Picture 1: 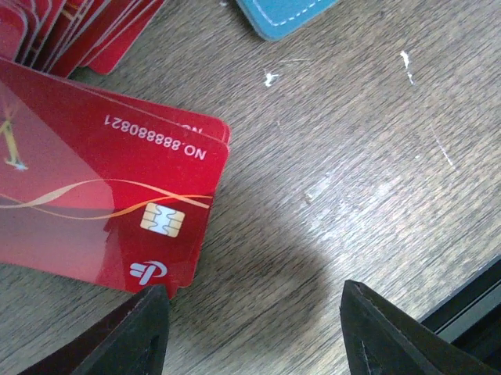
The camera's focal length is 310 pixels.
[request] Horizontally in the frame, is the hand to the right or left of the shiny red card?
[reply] right
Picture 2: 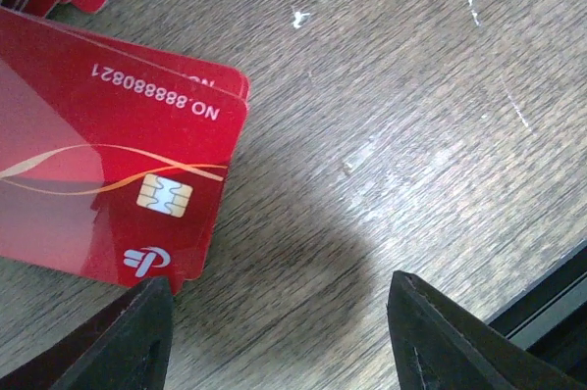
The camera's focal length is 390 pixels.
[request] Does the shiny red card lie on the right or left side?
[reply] left
